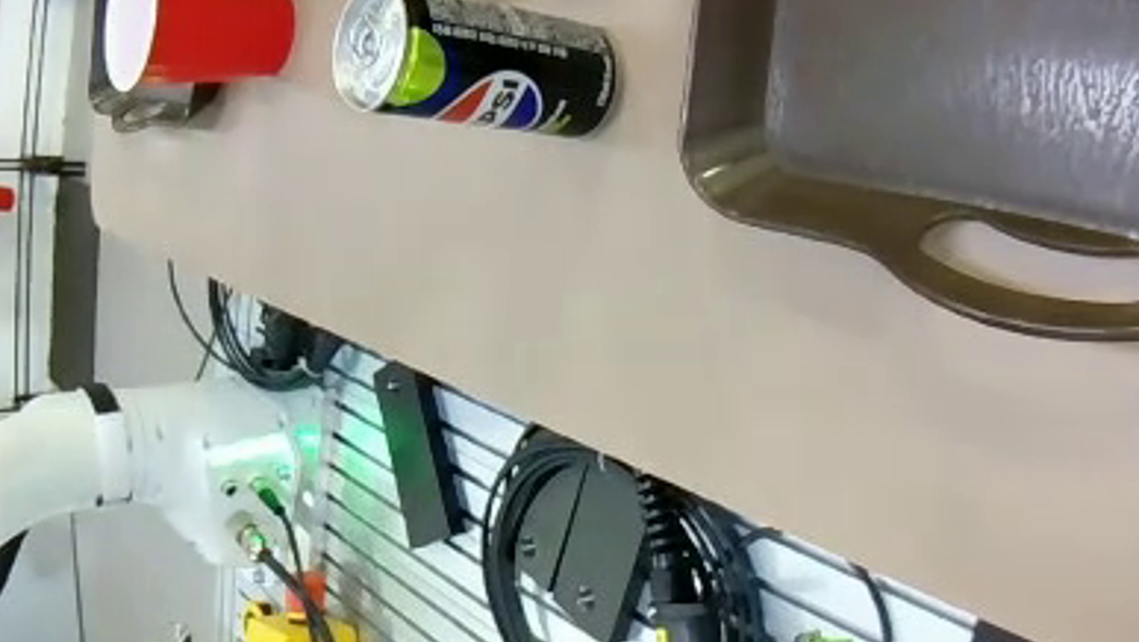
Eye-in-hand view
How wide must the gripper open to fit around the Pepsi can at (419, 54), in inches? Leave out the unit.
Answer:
2
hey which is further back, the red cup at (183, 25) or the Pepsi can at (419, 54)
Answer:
red cup
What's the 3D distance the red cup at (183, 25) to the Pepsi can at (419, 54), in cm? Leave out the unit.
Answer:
32
